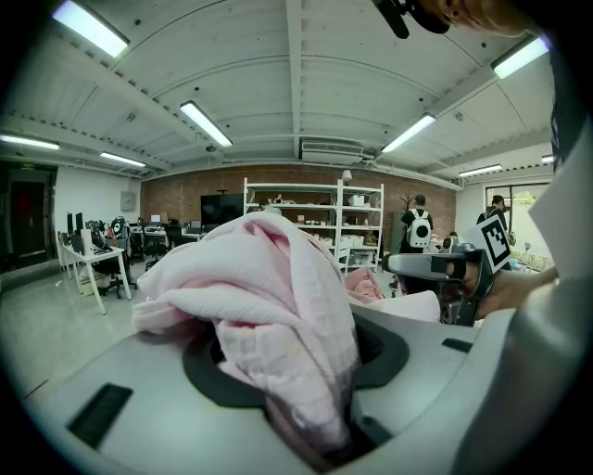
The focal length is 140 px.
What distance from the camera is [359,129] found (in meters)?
2.301

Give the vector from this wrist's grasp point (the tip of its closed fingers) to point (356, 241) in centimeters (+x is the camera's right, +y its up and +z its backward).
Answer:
(145.7, -9.1, -296.5)

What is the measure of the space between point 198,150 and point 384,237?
5.894 meters

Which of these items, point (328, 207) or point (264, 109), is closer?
point (264, 109)

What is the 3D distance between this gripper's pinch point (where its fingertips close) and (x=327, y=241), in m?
3.094

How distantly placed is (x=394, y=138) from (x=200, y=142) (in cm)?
398.2

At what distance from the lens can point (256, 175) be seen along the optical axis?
3.667 metres

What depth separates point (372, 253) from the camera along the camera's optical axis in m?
3.204

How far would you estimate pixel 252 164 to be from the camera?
355.1cm

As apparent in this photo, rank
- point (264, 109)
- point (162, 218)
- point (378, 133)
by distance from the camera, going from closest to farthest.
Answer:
point (264, 109) < point (378, 133) < point (162, 218)

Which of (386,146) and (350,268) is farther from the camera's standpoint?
(350,268)

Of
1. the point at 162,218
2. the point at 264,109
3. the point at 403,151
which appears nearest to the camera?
the point at 264,109

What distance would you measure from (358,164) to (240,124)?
10.278ft

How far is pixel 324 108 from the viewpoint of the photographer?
182.9cm

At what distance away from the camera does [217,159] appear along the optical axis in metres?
3.444

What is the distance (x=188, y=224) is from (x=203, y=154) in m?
2.159

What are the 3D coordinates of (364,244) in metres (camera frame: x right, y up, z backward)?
(1.763, -0.222, -3.223)

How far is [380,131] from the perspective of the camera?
7.290 feet

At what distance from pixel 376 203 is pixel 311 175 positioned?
72.94 inches

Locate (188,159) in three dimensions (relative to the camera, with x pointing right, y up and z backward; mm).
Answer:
(-3272, 2399, -3481)

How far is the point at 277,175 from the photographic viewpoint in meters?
3.660

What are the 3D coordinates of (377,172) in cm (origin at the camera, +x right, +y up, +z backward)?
(254.5, 190.7, -363.4)

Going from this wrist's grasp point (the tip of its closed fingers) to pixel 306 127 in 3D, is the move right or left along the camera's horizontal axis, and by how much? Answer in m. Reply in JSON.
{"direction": "right", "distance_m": 0.266}

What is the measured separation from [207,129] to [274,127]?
133.0cm

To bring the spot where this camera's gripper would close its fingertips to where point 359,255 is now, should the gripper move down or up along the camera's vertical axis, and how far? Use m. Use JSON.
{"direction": "down", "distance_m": 0.425}

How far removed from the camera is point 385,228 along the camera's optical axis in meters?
3.778

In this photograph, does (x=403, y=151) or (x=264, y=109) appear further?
(x=403, y=151)
